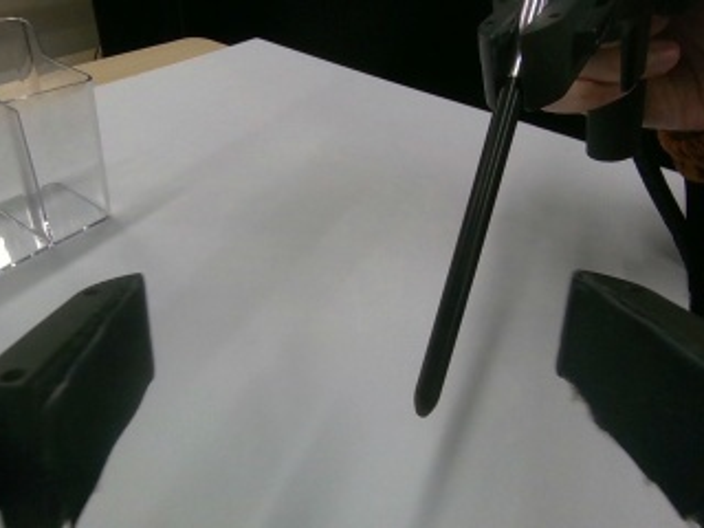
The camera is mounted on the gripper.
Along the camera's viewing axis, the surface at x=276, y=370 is 8.7 inches out.
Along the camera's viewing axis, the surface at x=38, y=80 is 9.6 inches out.
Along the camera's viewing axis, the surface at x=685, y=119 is 9.3 inches out.
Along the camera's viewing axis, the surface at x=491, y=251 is 12.9 inches out.
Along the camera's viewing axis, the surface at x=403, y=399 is 8.8 inches out.
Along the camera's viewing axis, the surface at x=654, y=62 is 8.0 inches out.
